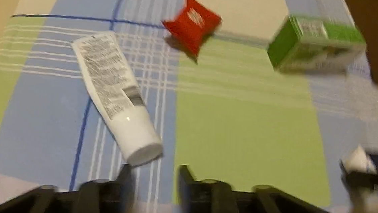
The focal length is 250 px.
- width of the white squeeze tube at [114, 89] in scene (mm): 36
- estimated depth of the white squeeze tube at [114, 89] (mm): 197
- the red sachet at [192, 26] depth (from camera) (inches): 9
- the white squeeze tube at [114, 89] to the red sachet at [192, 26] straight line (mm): 98
